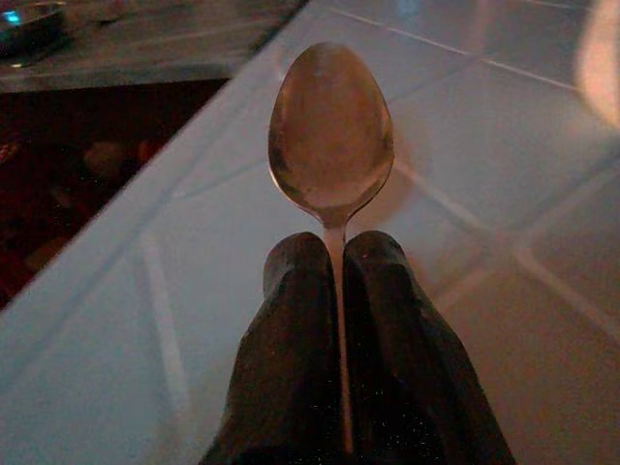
In camera coordinates, pixel (518, 69) has a depth of 22.8 cm.
The real-world distance between pixel (191, 230) and pixel (81, 291) is approximately 4.6 cm.
Relative to the camera, pixel (573, 435) sits at a depth of 8.4 cm.
The straight-line distance between the metal spoon at (330, 137) and pixel (518, 69) is 16.7 cm.
